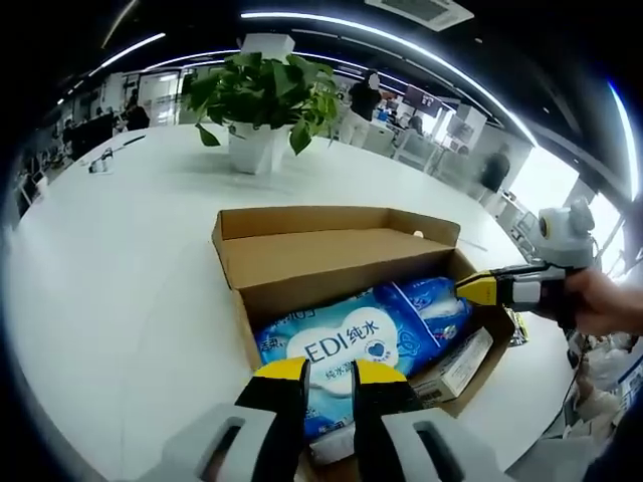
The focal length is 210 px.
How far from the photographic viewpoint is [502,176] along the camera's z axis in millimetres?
2165

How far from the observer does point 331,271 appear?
6.97 inches

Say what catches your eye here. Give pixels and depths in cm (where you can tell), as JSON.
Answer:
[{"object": "shoe box", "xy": [301, 263], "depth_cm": 18.8}, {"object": "white table", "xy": [121, 271]}, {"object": "paper card", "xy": [453, 366], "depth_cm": 16.3}]

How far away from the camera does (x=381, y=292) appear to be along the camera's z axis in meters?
0.229

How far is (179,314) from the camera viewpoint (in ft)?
0.613

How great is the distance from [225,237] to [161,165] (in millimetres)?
412

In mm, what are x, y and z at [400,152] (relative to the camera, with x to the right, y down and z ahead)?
(869, -1367, 2301)

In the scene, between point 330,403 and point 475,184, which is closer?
point 330,403

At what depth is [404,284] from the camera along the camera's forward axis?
0.823 feet

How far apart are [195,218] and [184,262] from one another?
0.326 ft

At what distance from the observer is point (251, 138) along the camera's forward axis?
0.362 meters

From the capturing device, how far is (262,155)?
40.9cm

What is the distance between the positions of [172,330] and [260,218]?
7.20 inches

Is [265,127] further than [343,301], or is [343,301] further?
[265,127]

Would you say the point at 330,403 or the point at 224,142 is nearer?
the point at 330,403

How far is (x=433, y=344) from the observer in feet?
0.663

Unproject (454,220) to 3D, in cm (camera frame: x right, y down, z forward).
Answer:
(41.6, -13.7, 61.7)

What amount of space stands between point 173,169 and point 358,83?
7.929 ft
